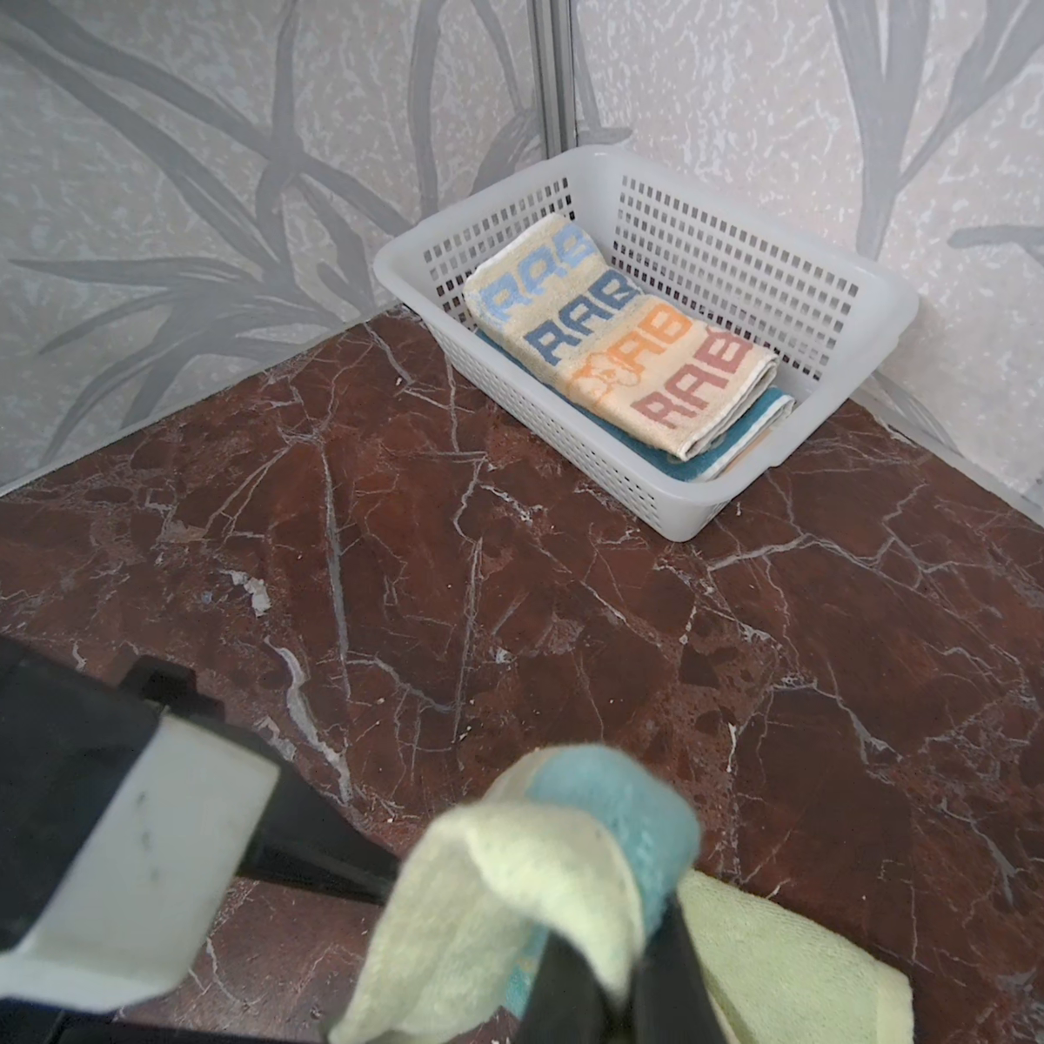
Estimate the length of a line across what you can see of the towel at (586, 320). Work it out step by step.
Real span: about 25.2 cm
Opposite edges: (491, 257), (735, 419)
Apparent span = sqrt((735 - 491)^2 + (419 - 257)^2) = 293 px
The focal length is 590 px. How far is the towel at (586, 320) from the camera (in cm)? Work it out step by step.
Depth = focal length * real span / apparent span = 590 * 25.2 / 293 = 50.7 cm
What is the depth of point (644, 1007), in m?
0.062
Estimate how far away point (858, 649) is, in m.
0.386
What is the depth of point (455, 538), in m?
0.442
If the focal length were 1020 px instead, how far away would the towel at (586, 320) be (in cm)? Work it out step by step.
Depth = focal length * real span / apparent span = 1020 * 25.2 / 293 = 87.7 cm
